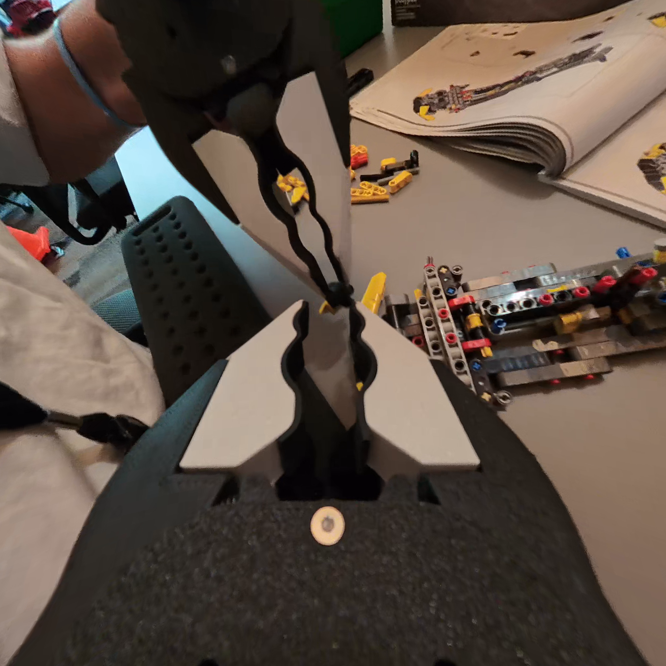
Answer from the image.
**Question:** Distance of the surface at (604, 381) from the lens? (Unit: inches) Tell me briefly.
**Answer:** From where the picture was taken, the surface at (604, 381) is about 5.9 in away.

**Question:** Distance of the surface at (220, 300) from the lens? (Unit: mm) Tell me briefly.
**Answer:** The distance from the camera to the surface at (220, 300) is 235 mm.

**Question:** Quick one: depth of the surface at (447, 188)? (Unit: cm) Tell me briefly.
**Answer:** The surface at (447, 188) appears at a camera distance of 24.4 cm.

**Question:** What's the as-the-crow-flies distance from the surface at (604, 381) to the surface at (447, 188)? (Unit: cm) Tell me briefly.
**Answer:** Going straight from the surface at (604, 381) to the surface at (447, 188) covers 18.4 cm.

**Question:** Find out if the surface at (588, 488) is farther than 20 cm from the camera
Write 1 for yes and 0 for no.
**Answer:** 0

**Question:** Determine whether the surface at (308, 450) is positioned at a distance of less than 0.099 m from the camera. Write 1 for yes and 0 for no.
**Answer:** 0

